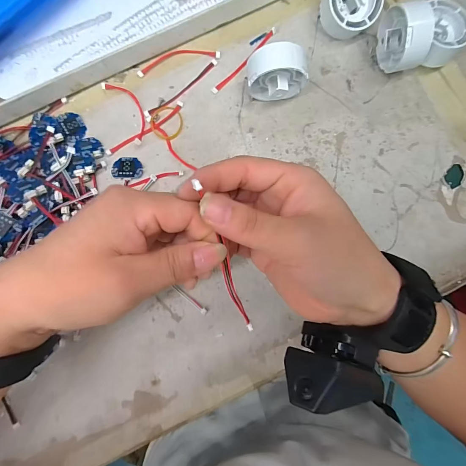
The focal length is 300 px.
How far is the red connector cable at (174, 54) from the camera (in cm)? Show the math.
Edges: (137, 71), (219, 51)
Real size ~ 8.5 cm
Size in the image = sqrt((219 - 137)**2 + (71 - 51)**2) = 84 px
Distance from the camera = focal length * real size / size in the image = 300 * 8.5 / 84 = 30.4 cm
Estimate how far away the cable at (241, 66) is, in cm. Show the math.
Edges: (275, 30), (213, 93)
Real size ~ 8.8 cm
Size in the image = sqrt((275 - 213)**2 + (93 - 30)**2) = 88 px
Distance from the camera = focal length * real size / size in the image = 300 * 8.8 / 88 = 30.0 cm
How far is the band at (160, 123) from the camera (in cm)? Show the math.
Edges: (168, 106), (168, 140)
Real size ~ 3.4 cm
Size in the image = 140 - 106 = 34 px
Distance from the camera = focal length * real size / size in the image = 300 * 3.4 / 34 = 30.0 cm
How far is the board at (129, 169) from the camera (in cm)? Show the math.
Edges: (111, 168), (143, 168)
Real size ~ 3.1 cm
Size in the image = 143 - 111 = 32 px
Distance from the camera = focal length * real size / size in the image = 300 * 3.1 / 32 = 29.1 cm
